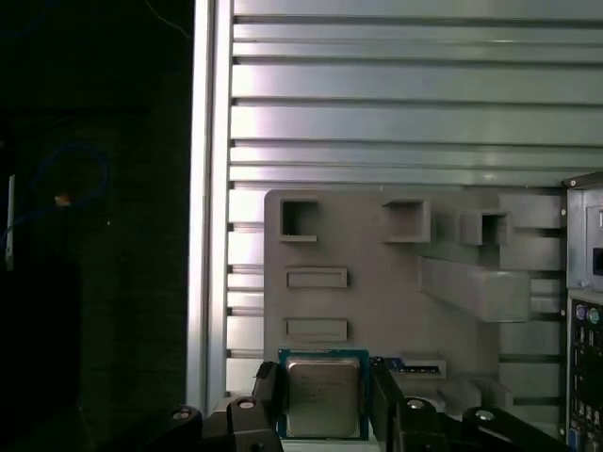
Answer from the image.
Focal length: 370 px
Estimate the distance from the camera to the cpu located at (322, 398). Measure in centimetres. Leave out the unit. 14.4
Checking: how far is the grey holder block located at (377, 301) from the cpu located at (322, 398) in centimetres? Leave out the unit. 20.8
distance from camera to the spot at (349, 248) in centimetres? Leave out the unit. 34.4
Estimate the true distance between the spot at (288, 295) and the spot at (433, 31). Measure in centimetres. Leave out the unit. 28.5
Tell me if the grey holder block located at (377, 301) is nearer to the camera than 61 centimeters. yes
i need the depth for the spot at (313, 111)
Measure in centimetres. Leave out the unit. 35.3
Report the depth value at the spot at (433, 31). Measure in centimetres. Leave out the unit. 35.2
